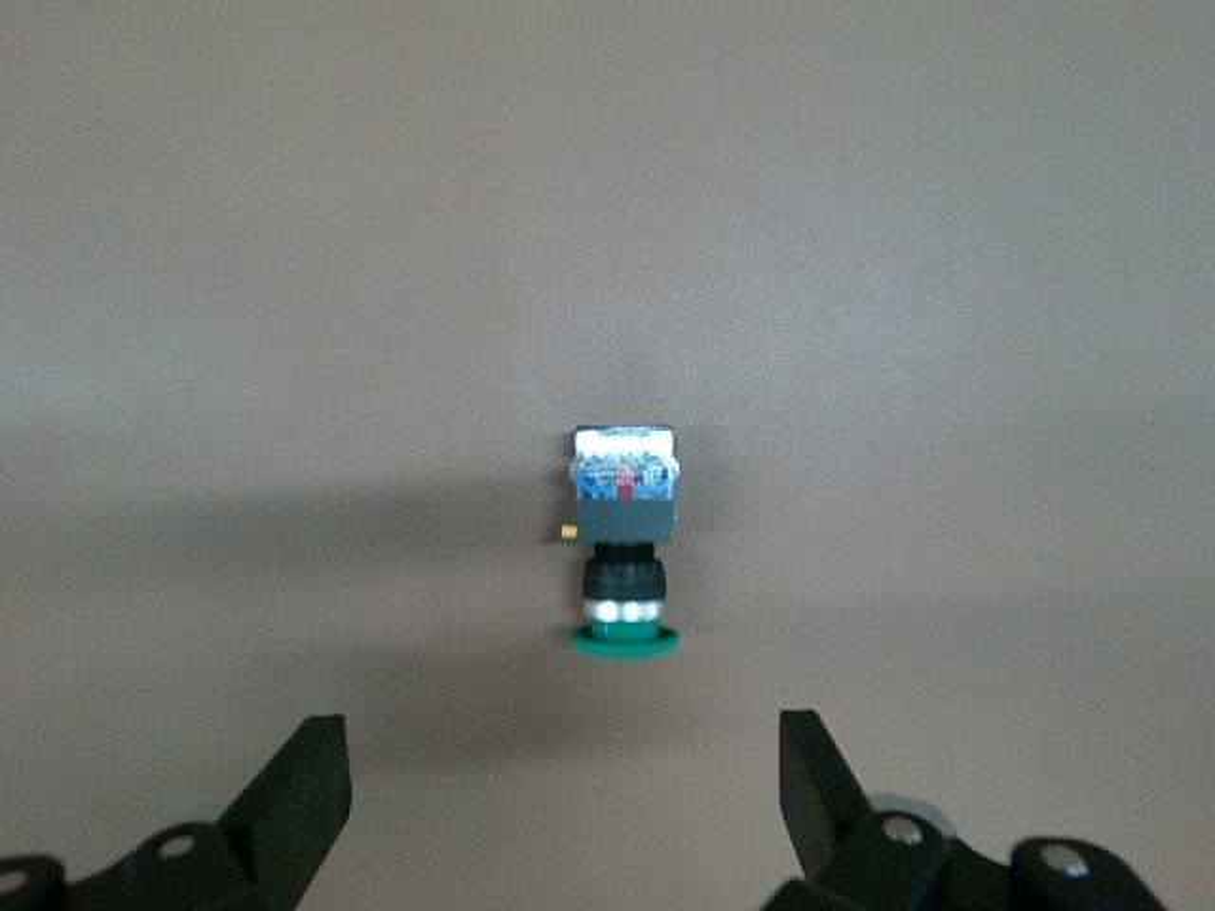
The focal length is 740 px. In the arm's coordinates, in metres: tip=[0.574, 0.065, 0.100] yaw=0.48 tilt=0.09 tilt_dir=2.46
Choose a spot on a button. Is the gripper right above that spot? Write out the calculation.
Button: at (623, 551)
Spot straight below the gripper: (588, 623)
Offset right in the image ≈ 0.013 m
Offset up in the image ≈ 0.026 m
Image right, in the arm's axes = (cos(yaw), sin(yaw)) = (cos(0.48), sin(0.48)) = (0.887, 0.462)
Image up, in the arm's axes = (-sin(yaw), cos(yaw)) = (-0.462, 0.887)
Move = offset right × image right + offset up × image up = 0.013 × (0.887, 0.462) + 0.026 × (-0.462, 0.887) = (0.000, 0.029) m
New position = tip + move = (0.574, 0.065) + (0.000, 0.029) = (0.574, 0.094) m
Distance to move = √(0.000² + 0.029²) = 0.029 m
Lined up (within 0.02 m)? 0.029 ≥ 0.02, so no
